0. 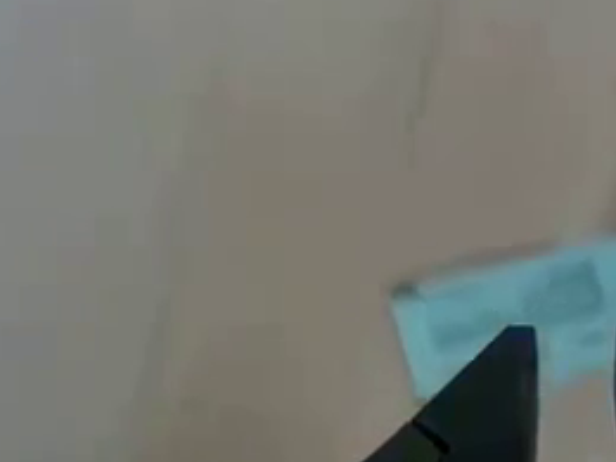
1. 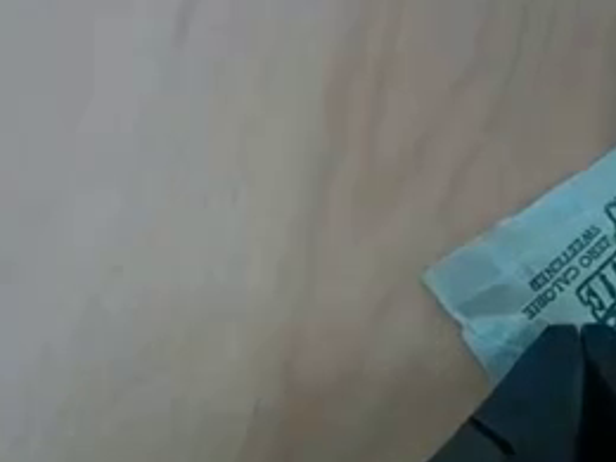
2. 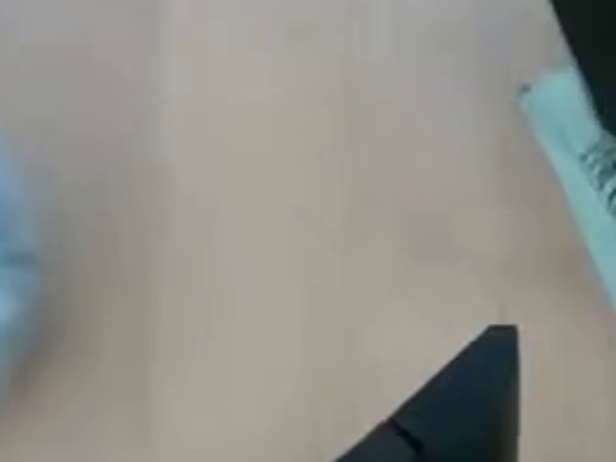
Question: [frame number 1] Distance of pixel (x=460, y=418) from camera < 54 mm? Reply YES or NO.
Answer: NO.

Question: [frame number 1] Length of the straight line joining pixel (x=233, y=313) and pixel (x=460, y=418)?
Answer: Close to 32 mm.

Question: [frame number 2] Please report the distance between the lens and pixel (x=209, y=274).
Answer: Depth: 170 mm.

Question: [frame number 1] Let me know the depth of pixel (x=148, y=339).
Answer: The camera is 97 mm from pixel (x=148, y=339).

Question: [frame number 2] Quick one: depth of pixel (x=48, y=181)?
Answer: Roughly 190 mm from the viewpoint.

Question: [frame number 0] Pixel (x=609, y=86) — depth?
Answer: I'd estimate 160 mm.

